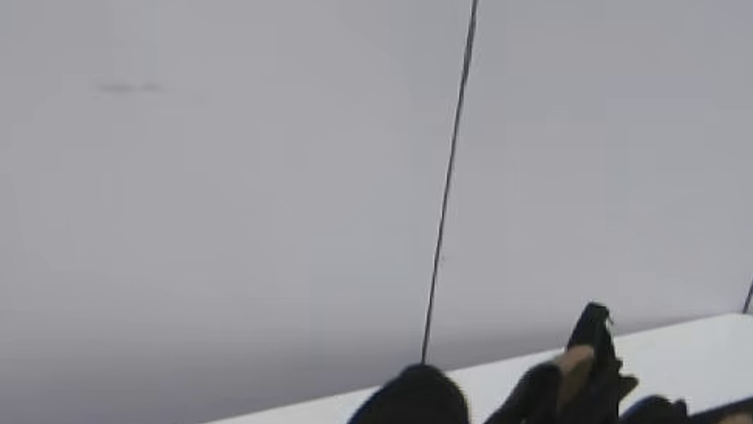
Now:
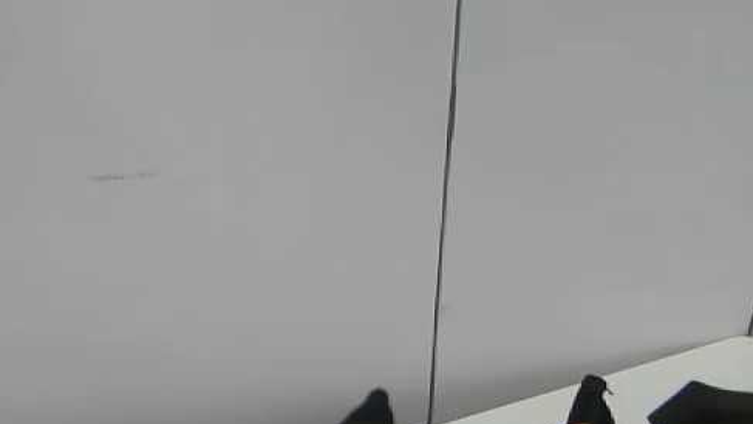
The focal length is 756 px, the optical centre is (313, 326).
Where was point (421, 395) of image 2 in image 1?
[415, 345]
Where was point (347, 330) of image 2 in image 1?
[345, 273]
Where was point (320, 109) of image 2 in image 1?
[333, 39]
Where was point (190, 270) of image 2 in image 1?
[192, 197]
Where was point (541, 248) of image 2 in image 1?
[546, 204]
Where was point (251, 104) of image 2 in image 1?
[262, 28]
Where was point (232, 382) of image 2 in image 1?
[227, 318]
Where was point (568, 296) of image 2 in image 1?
[569, 256]
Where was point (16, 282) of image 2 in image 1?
[14, 195]
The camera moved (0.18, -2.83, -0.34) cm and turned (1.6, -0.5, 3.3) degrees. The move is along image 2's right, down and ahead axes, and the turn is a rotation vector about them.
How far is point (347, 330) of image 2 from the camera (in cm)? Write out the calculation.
Match in image 1: (345, 273)
Lens distortion: small
Corrected for the turn = (345, 273) rotated by (-1.6, 0.5, -3.3) degrees = (349, 292)
Parallax in y = 292 - 330 = -38 px
Pixels from centre = 292 - 326 = -34 px
Depth = (focal length * move down - pixels from centre * move ahead) / parallax = (756 * (-2.83) - (-34) * (-0.34)) / (-38) = (-2139.48 - 11.56) / (-38) = -2151.04 / (-38) = 56.6 cm
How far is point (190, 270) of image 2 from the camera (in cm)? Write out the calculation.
Match in image 1: (192, 197)
Lens distortion: small
Corrected for the turn = (192, 197) rotated by (-1.6, 0.5, -3.3) degrees = (193, 226)
Parallax in y = 226 - 270 = -44 px
Pixels from centre = 226 - 326 = -100 px
Depth = (focal length * move down - pixels from centre * move ahead) / parallax = (756 * (-2.83) - (-100) * (-0.34)) / (-44) = (-2139.48 - 34) / (-44) = -2173.48 / (-44) = 49.4 cm
